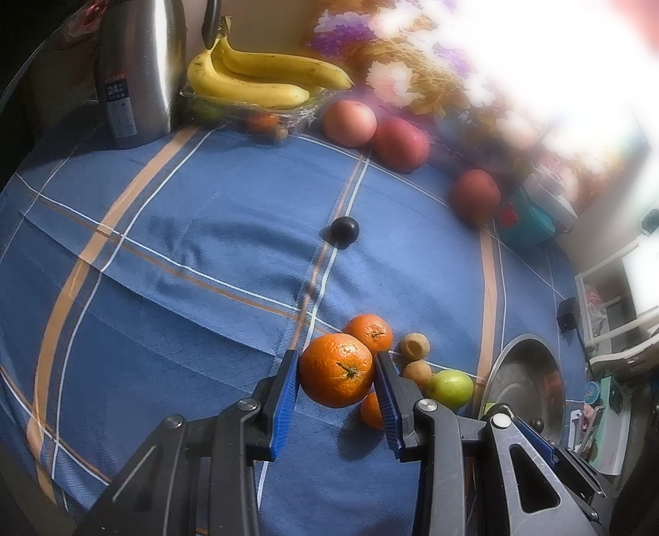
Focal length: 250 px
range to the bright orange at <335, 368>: 10.4cm
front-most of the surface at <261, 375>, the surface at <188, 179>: the surface at <261, 375>
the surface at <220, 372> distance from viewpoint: 17.1cm
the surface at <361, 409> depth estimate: 17.9cm
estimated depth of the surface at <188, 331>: 17.3cm
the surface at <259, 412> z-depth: 7.4cm
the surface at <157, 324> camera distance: 16.6cm
